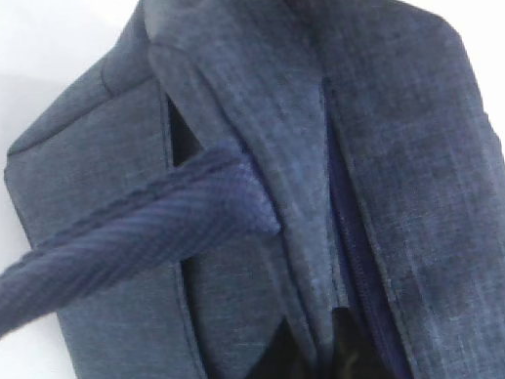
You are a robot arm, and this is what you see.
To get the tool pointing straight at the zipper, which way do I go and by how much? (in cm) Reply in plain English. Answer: 0.9 cm to the right and 2.4 cm up, then it's aligned.
